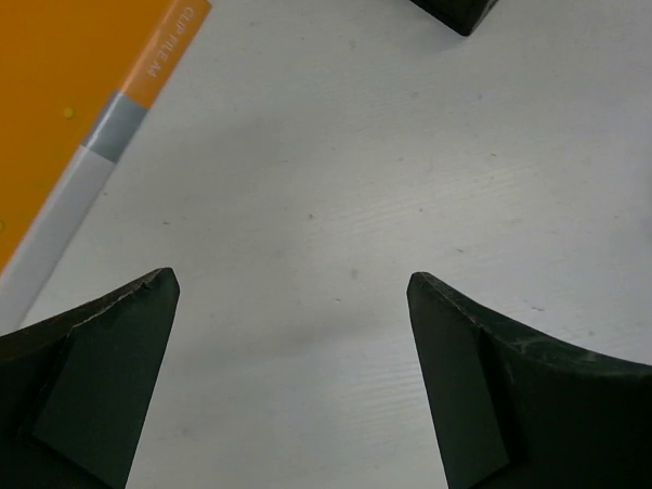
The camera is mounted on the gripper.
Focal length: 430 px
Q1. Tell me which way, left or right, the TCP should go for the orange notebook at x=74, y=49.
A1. To grasp the orange notebook at x=74, y=49, the jaws have to slide left.

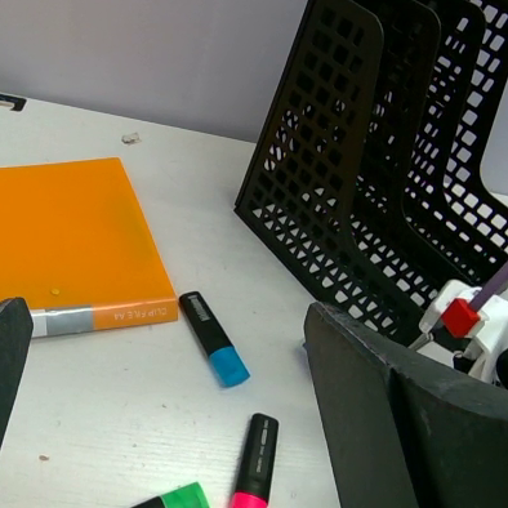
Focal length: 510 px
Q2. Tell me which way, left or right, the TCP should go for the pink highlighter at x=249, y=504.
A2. To grasp the pink highlighter at x=249, y=504, the jaws have to slide right.

